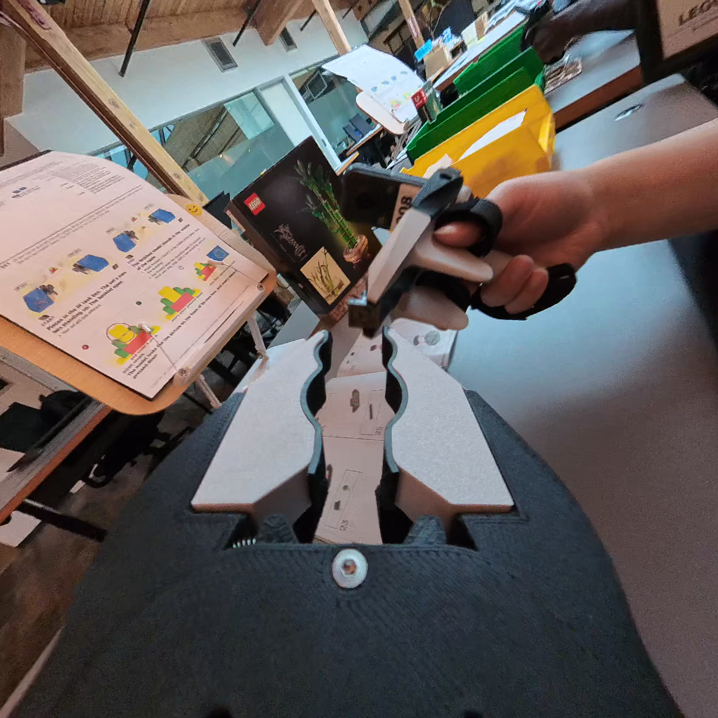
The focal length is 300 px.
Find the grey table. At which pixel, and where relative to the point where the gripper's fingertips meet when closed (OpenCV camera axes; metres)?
(582,388), offset (0.173, 0.037, 0.079)

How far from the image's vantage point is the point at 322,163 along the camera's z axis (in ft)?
1.75

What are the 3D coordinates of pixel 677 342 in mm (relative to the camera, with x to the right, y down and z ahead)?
(228, -12, 215)

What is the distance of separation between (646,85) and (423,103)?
2.459 ft

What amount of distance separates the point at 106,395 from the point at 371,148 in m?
5.05

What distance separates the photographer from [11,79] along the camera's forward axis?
2.61 m

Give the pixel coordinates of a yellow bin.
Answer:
(497, 143)

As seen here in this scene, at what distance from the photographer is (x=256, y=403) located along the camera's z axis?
0.297ft

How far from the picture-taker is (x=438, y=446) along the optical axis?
0.08 metres

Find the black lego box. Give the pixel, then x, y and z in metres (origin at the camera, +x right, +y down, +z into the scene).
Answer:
(299, 233), at (-0.103, -0.217, 0.521)

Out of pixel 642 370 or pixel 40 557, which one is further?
pixel 40 557

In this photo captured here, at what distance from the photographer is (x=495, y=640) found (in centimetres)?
4.3

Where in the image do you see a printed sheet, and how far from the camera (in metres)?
(116,272), 0.426 metres

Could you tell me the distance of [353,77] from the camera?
123.2 centimetres

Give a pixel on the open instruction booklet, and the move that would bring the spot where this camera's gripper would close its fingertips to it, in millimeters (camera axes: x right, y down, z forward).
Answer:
(351, 427), offset (-8, 94, 195)

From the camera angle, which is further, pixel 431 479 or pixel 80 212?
pixel 80 212

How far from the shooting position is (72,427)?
1.40m

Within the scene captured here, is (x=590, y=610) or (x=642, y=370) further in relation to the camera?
(x=642, y=370)

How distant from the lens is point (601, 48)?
725mm

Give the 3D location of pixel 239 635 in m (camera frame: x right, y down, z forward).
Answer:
(-0.017, 0.040, 0.043)

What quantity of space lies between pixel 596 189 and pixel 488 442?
23.7 cm

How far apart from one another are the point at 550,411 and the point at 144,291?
1.707ft
